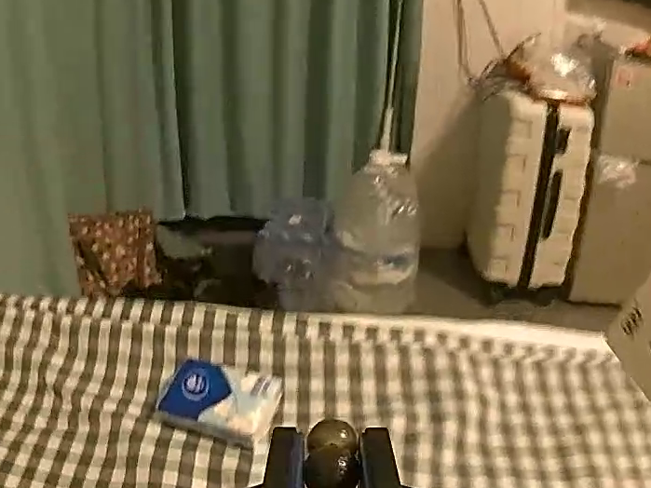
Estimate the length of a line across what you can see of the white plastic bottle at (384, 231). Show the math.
Real span ≈ 23.7 cm
Opposite edges: (333, 231), (420, 232)
Span in pixels = √((420 - 333)² + (232 - 231)²) = 87 px
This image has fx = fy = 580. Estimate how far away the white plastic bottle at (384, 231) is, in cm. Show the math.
Distance = focal length × real span / span in pixels = 580 × 23.7 / 87 = 158.0 cm
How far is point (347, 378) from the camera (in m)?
0.413
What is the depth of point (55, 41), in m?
1.203
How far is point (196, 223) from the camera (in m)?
2.120
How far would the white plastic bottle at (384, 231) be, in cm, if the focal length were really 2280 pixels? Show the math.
Distance = focal length × real span / span in pixels = 2280 × 23.7 / 87 = 621.1 cm
